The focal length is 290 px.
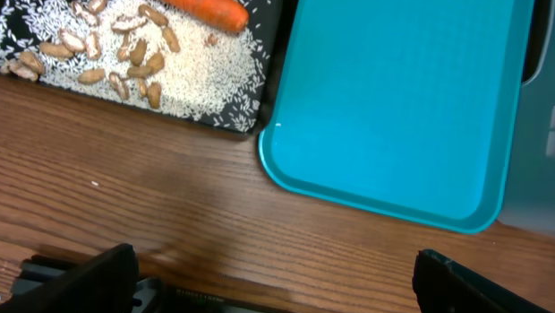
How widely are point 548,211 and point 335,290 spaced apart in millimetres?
239

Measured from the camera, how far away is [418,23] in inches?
13.94

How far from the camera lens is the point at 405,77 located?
34.6 centimetres

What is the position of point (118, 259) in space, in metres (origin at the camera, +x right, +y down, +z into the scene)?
(-0.047, 0.030, 0.084)

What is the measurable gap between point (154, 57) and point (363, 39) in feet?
0.758

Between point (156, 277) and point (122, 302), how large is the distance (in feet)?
0.709

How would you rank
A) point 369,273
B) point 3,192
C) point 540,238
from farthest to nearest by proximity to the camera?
point 540,238 → point 369,273 → point 3,192

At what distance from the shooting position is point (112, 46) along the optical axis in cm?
27.6

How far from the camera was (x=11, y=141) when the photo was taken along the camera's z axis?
0.261 meters

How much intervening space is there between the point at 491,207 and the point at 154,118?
1.299 ft

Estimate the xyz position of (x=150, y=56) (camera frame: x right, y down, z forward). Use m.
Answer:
(-0.123, -0.098, 0.282)

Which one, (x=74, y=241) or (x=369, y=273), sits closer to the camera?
(x=74, y=241)

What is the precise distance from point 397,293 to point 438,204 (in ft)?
0.375

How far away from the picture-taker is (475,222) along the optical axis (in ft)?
1.122

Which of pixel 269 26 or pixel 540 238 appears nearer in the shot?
pixel 269 26

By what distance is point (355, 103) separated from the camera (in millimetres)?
331

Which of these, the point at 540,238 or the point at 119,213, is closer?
the point at 119,213

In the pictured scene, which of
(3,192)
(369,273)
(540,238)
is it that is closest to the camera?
(3,192)

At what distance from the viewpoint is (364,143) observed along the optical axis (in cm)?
33.0

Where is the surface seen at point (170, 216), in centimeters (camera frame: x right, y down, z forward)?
(-10.5, 5.9, 28.5)

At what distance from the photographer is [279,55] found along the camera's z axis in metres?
0.314

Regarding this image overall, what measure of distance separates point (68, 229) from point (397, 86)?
37.5cm

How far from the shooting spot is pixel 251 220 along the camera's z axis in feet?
0.987
